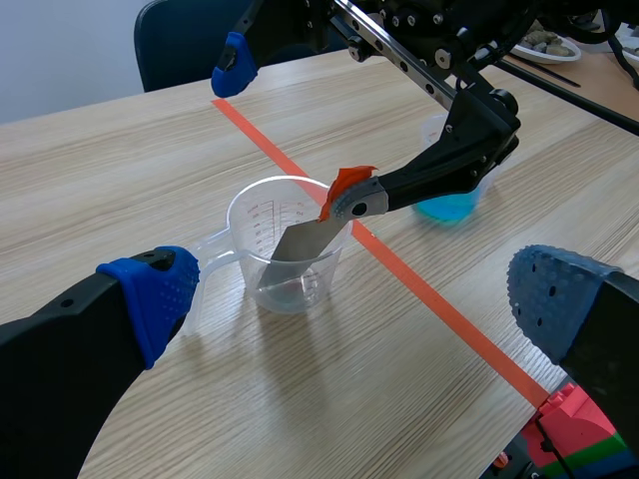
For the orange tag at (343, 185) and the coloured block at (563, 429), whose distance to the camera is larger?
The coloured block.

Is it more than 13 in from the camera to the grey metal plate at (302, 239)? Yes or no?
No.

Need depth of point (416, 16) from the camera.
7.9 in.

